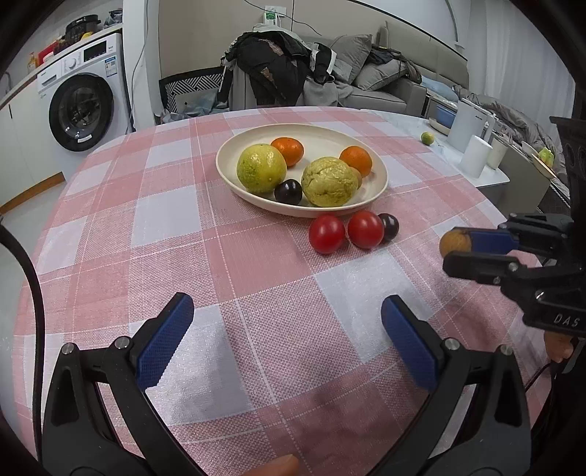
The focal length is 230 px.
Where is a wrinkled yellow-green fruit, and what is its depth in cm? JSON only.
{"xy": [328, 182], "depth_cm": 18.2}
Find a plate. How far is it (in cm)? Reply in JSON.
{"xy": [320, 141], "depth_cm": 30.8}
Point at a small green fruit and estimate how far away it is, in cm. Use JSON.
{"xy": [428, 137], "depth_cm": 61.5}
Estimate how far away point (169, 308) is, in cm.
8.9
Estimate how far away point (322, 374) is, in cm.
11.6
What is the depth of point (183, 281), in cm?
15.4
